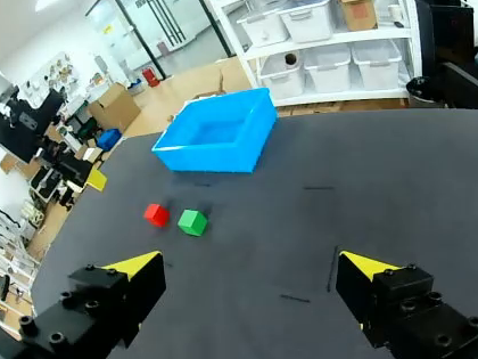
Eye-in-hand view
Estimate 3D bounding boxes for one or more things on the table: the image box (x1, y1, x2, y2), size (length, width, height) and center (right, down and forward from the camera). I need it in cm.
- green cube: [178, 210, 207, 236], [3.4, 3.1, 2.7], [-7.2, 7.2, 37.5] cm

